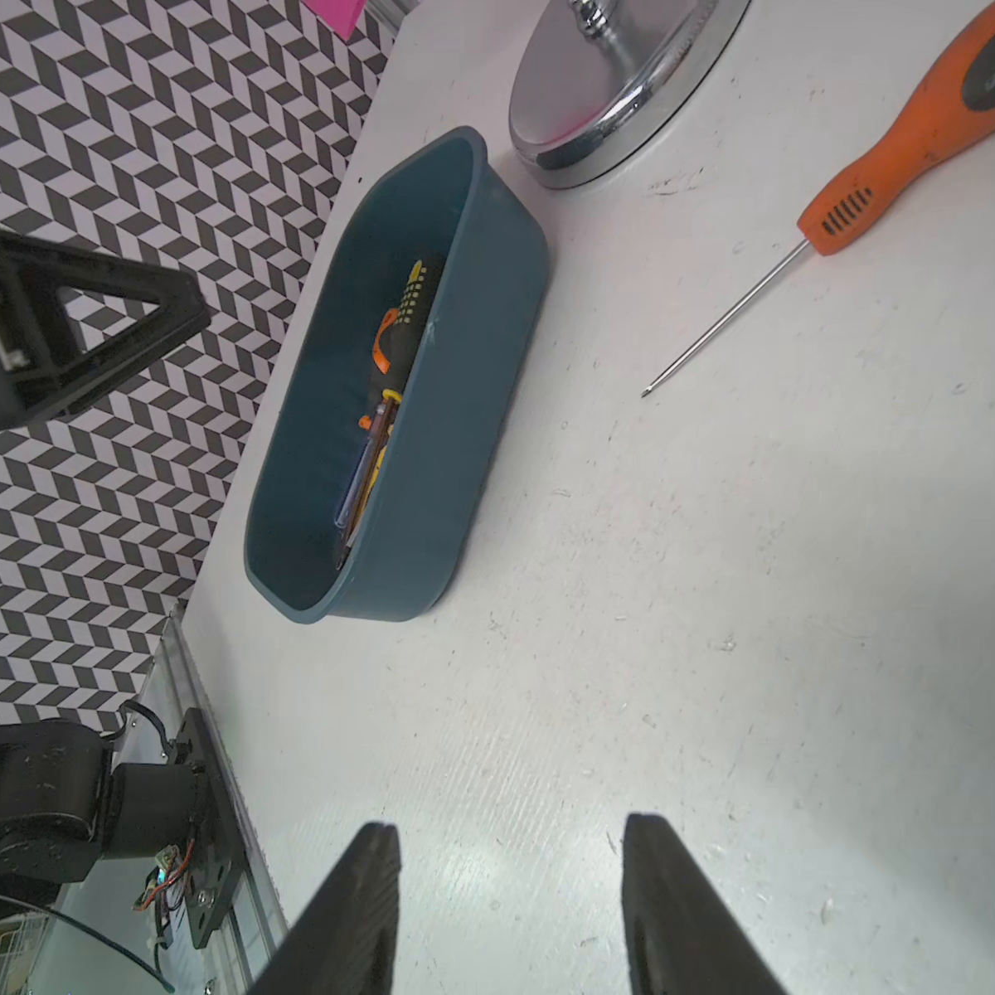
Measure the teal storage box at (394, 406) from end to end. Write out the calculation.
True size ~ 21.2 cm
Edges: (328, 614), (481, 137)
Apparent size = sqrt((481 - 328)**2 + (614 - 137)**2) = 501 px
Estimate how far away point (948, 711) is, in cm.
13.3
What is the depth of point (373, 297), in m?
0.37
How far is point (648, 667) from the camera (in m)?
0.19
